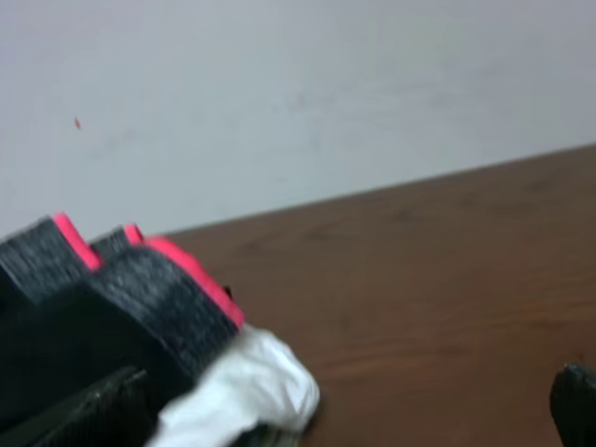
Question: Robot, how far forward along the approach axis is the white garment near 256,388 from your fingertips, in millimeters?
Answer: Roughly 110 millimeters ahead of the tips.

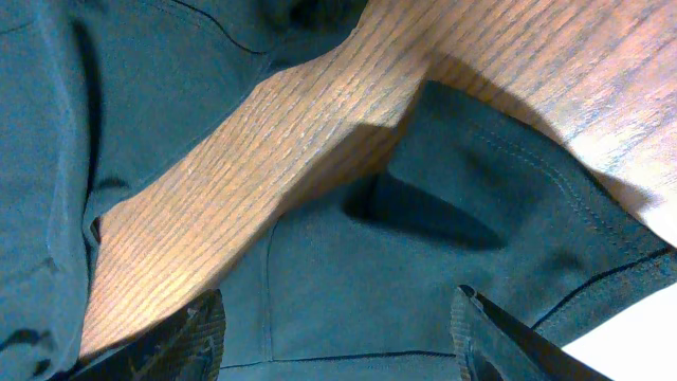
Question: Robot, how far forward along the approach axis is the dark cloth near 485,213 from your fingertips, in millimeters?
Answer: Roughly 33 millimeters ahead of the tips.

